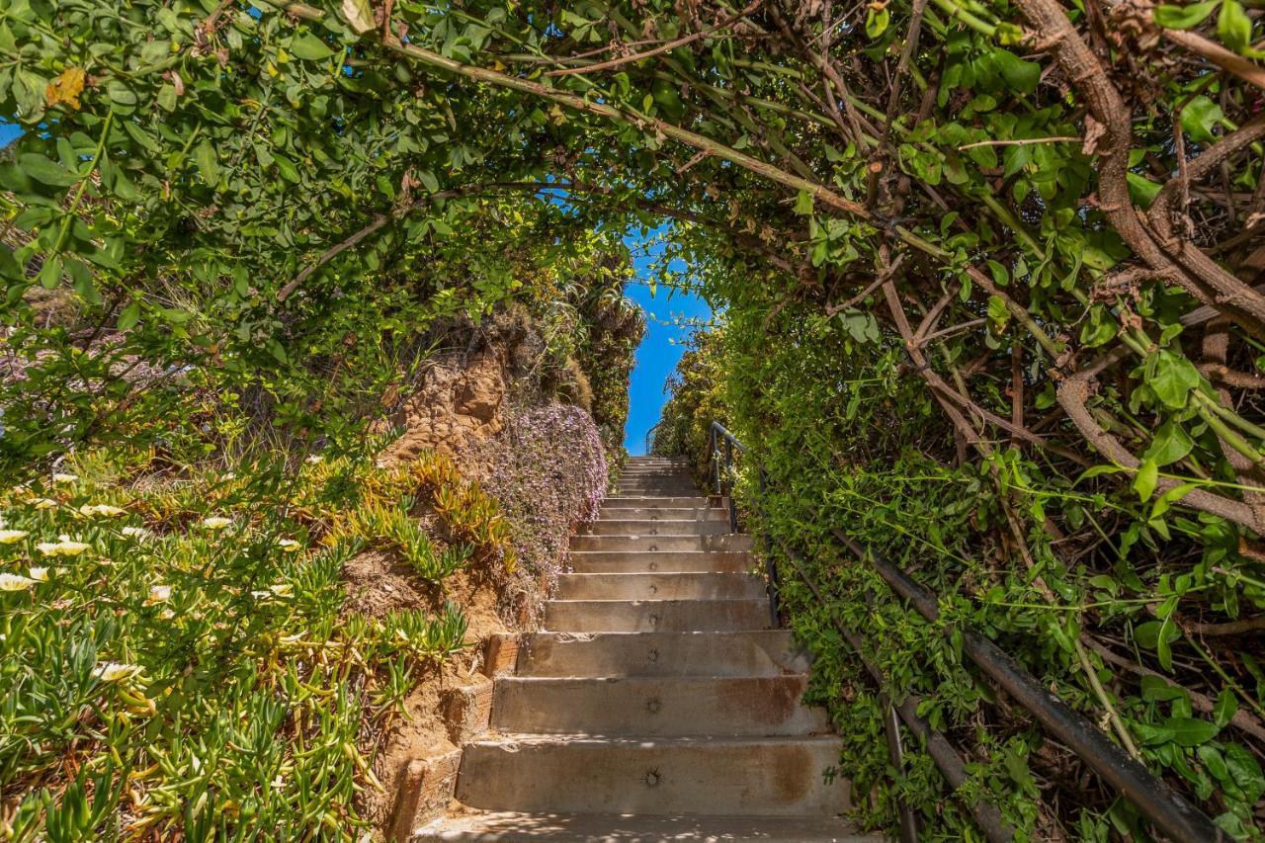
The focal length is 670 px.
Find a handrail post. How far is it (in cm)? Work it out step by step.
Location: (769, 554)
Edges: (760, 465), (776, 628)
Span in the image = sqrt((776 - 760)^2 + (628 - 465)^2) = 164 px
Real span ≈ 77.5 cm
Depth = focal length * real span / span in the image = 670 * 77.5 / 164 = 316.6 cm
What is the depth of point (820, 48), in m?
1.290
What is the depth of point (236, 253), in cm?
137.2
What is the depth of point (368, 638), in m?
2.457
